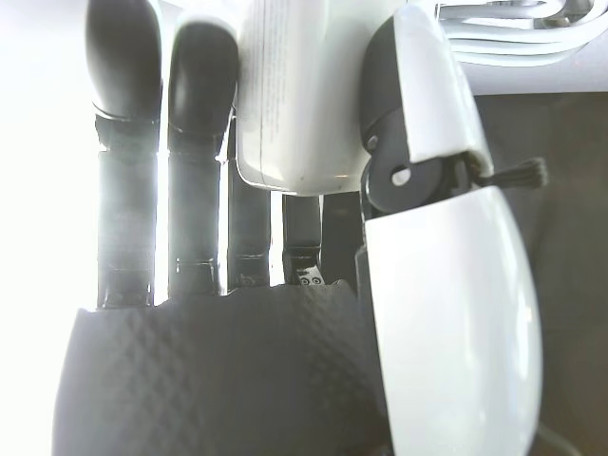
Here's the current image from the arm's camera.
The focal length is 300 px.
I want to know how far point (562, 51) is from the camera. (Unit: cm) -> 17.9 cm
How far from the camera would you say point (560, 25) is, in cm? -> 17.0 cm
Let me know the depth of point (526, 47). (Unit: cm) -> 18.0 cm
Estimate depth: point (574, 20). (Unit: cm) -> 16.6 cm
